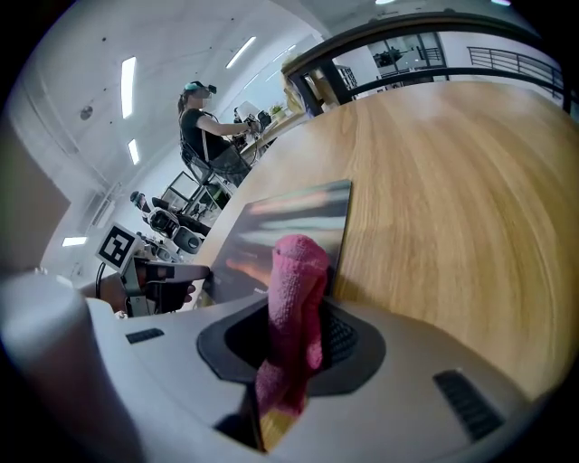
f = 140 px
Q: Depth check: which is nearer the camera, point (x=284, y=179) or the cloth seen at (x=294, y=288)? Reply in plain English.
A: The cloth seen at (x=294, y=288) is nearer the lens.
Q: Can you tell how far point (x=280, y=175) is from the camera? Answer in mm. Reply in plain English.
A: Somewhere near 295 millimeters.
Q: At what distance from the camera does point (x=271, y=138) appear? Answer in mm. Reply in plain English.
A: Its depth is about 1047 millimeters.
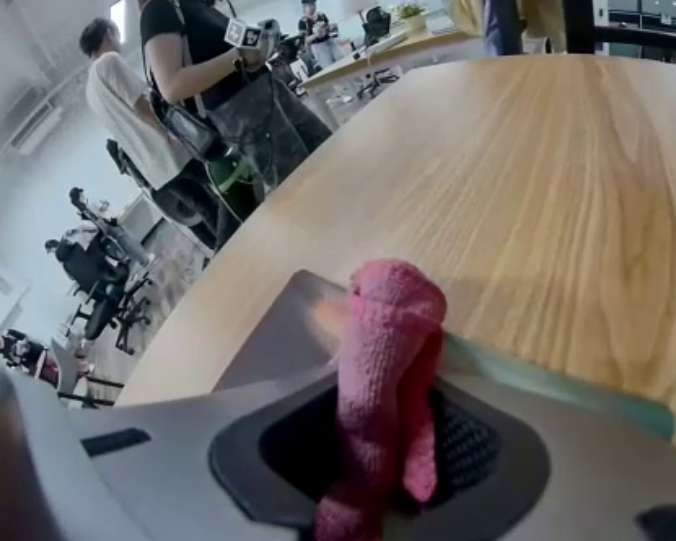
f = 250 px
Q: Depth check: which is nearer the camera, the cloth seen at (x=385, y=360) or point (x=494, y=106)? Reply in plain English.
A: The cloth seen at (x=385, y=360) is nearer the lens.
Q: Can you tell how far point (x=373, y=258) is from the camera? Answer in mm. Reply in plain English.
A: Somewhere near 168 millimeters.
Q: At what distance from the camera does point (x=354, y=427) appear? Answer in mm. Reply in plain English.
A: Its depth is about 75 millimeters.
